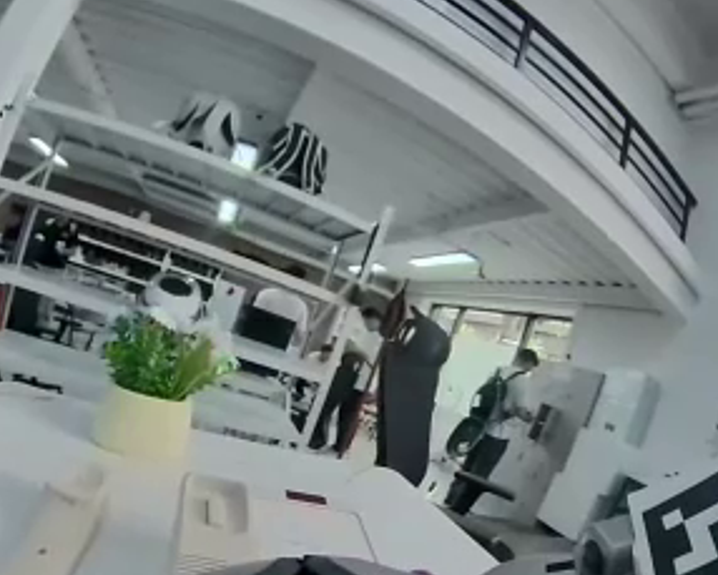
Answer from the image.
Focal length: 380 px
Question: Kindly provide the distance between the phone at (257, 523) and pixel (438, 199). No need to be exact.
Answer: 12 ft

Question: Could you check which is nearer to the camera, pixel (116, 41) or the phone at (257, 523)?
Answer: the phone at (257, 523)

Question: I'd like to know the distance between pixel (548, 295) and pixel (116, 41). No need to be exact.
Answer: 16 ft

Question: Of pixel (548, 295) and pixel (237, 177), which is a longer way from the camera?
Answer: pixel (548, 295)

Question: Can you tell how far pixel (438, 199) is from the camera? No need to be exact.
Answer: 12 ft

